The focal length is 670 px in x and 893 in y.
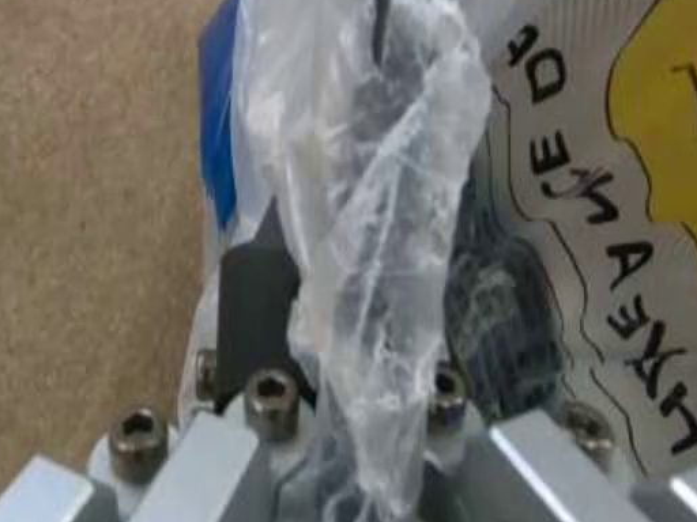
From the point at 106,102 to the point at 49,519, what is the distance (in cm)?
34.5

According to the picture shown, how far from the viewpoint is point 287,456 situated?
10.4 centimetres

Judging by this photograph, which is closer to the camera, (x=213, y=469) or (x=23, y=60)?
(x=213, y=469)

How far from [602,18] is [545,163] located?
49mm

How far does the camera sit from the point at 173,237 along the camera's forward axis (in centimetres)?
38.1

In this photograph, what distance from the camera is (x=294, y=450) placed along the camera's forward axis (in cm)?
10.4

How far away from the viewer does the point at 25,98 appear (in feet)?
1.209

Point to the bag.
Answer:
[372, 192]

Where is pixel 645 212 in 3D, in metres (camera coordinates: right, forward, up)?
(0.097, 0.235, 0.012)

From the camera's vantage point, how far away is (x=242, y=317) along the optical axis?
0.118m

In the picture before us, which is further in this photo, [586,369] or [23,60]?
[23,60]

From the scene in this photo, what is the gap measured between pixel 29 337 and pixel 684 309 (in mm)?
298

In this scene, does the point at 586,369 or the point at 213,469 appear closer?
the point at 213,469

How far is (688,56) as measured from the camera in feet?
0.675

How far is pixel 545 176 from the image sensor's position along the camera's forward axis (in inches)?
9.86

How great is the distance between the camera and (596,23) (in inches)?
8.27

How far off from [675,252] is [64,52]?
1.092 ft

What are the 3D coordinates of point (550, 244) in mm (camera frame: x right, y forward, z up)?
(75, 263, 5)
